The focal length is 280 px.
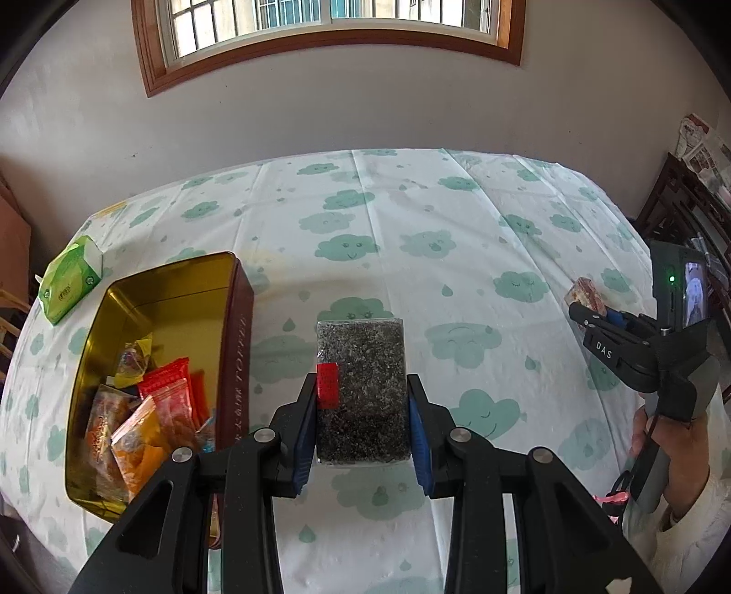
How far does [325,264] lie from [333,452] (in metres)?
0.221

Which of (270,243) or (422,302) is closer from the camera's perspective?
(422,302)

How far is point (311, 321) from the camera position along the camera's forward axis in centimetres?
24.5

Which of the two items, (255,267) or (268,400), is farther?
(255,267)

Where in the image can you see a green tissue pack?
(70, 278)

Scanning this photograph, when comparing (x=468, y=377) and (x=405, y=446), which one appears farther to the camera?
(x=468, y=377)

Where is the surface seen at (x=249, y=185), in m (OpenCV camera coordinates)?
(-0.189, -0.185, 0.410)

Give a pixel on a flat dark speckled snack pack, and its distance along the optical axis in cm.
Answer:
[360,388], 9.8 cm

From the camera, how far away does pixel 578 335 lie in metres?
0.228

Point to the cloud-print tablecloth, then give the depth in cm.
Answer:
(456,219), 33.8 cm

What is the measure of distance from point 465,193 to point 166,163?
4.205 ft

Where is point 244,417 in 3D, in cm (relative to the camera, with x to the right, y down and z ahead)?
(-8.9, 8.7, 17.9)

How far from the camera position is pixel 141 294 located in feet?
0.784

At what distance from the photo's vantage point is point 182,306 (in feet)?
0.837

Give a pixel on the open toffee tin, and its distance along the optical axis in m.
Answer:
[237,346], 0.197 m

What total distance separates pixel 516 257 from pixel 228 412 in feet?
1.064

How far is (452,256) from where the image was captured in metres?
0.294

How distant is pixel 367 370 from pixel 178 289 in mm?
247

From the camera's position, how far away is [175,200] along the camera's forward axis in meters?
0.404

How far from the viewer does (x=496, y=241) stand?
1.022ft

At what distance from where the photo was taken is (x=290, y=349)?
227mm
